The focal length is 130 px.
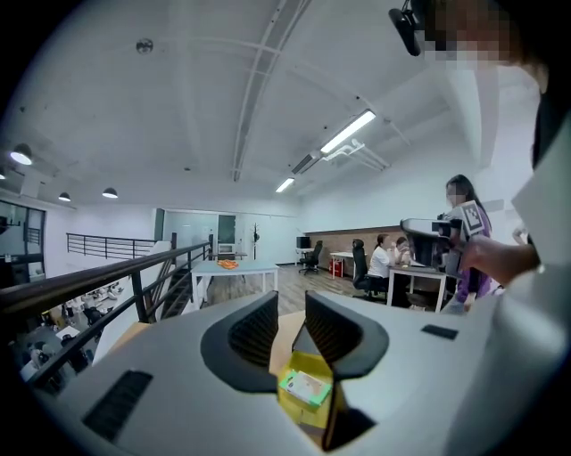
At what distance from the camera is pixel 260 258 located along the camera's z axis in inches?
191.82

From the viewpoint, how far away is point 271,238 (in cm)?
513.3

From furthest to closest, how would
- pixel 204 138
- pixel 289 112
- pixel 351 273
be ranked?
pixel 351 273 > pixel 204 138 > pixel 289 112

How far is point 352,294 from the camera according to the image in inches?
94.42

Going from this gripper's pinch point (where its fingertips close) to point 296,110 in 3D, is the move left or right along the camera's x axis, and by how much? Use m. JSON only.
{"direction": "right", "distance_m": 0.166}

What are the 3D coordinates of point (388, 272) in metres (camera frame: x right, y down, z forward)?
(1.473, 0.670, 1.626)

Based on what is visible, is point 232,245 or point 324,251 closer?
point 232,245

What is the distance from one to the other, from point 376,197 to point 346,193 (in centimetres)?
91.6

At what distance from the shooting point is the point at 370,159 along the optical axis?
2.25 metres

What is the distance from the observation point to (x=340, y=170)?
11.646 ft

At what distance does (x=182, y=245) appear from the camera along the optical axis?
4.67 m

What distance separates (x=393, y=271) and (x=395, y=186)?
6.040 feet

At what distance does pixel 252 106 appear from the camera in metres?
1.82

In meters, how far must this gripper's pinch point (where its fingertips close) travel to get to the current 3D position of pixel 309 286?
3.27

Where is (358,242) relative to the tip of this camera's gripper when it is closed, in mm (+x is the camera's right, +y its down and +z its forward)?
(1225, 235, 2049)

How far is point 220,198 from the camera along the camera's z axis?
4.53 metres

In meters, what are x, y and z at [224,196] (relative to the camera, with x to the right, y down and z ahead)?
(-2.263, -1.082, 4.576)

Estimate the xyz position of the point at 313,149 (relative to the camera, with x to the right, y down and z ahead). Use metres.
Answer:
(0.652, -1.878, 2.986)

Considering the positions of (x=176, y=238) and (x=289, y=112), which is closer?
(x=289, y=112)

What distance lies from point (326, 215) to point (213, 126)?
394.2 centimetres

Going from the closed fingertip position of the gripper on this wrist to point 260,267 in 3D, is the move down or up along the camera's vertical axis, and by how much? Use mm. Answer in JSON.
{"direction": "down", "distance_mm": 543}

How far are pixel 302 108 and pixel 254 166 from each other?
2304 millimetres

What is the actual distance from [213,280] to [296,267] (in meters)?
2.94

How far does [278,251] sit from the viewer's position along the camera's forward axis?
5176mm

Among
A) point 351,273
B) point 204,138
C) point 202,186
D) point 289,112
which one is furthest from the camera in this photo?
point 202,186

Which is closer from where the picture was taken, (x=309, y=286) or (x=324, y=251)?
(x=309, y=286)

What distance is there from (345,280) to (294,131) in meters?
3.76
